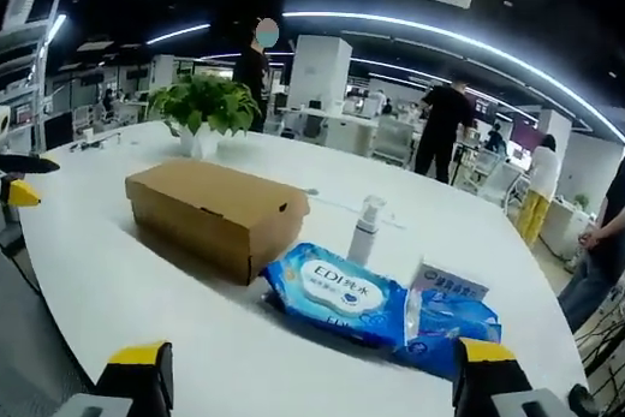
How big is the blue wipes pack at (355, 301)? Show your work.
True size ≈ 17.2 cm
Edge pixels: (268, 265), (404, 322)
Size in pixels = √((404 - 268)² + (322 - 265)²) = 147 px
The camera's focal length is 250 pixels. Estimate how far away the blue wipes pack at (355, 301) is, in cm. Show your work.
Distance = focal length · true size / size in pixels = 250 · 17.2 / 147 = 29.3 cm
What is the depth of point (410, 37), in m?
3.443
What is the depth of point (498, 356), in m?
0.068
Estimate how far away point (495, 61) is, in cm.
283.4
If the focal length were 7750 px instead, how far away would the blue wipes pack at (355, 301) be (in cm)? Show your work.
Distance = focal length · true size / size in pixels = 7750 · 17.2 / 147 = 906.8 cm
